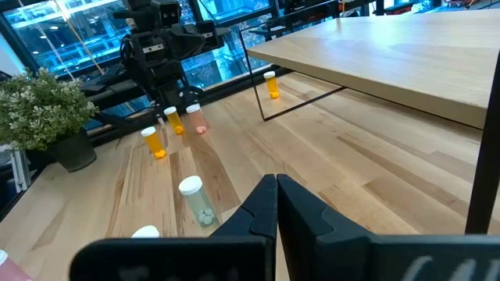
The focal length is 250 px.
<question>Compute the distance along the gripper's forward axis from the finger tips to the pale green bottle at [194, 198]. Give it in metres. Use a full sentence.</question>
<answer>Projected onto the approach axis, the distance from the fingertips to the pale green bottle at [194, 198] comes to 0.151 metres.</answer>
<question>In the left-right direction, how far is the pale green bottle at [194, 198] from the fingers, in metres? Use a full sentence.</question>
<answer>Laterally, the pale green bottle at [194, 198] lies away from the gripper tips by 0.080 metres left.</answer>
